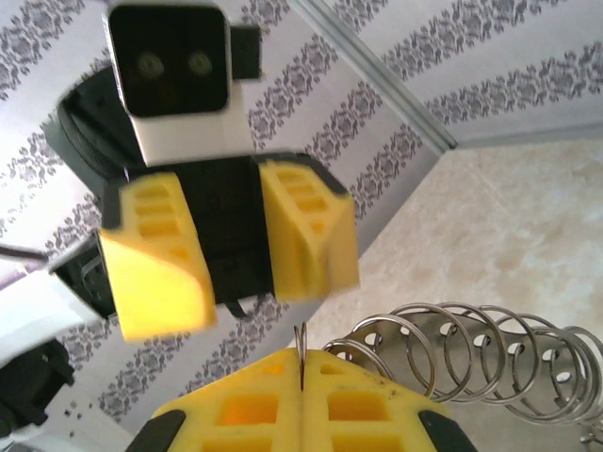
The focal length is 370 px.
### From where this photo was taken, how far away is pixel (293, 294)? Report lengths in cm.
Approximately 13.5 cm

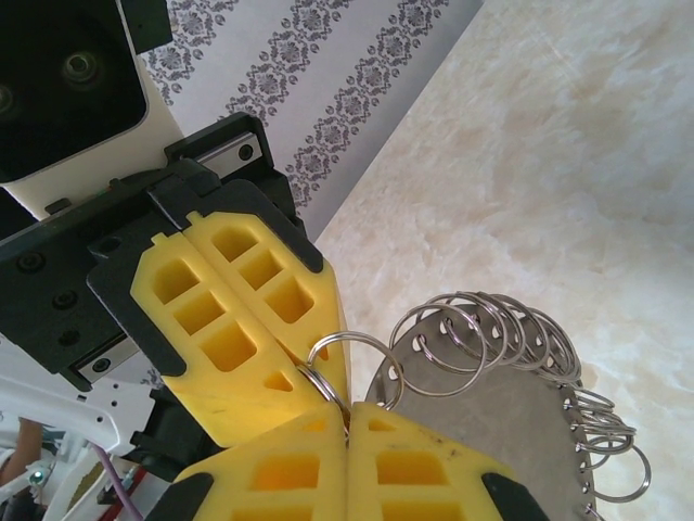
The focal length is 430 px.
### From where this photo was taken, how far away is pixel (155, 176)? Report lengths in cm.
Approximately 12.9 cm

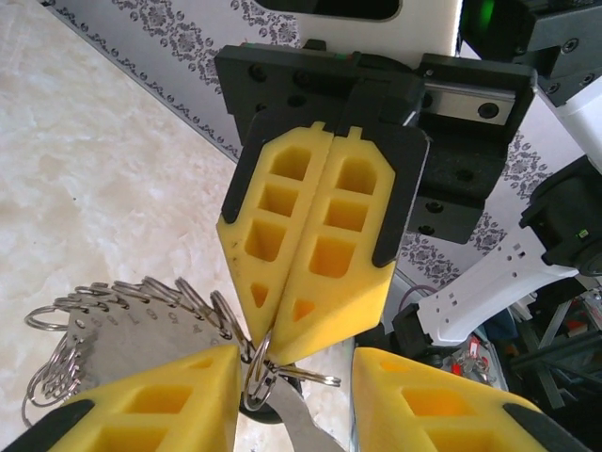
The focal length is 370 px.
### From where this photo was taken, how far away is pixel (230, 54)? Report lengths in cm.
Approximately 12.4 cm

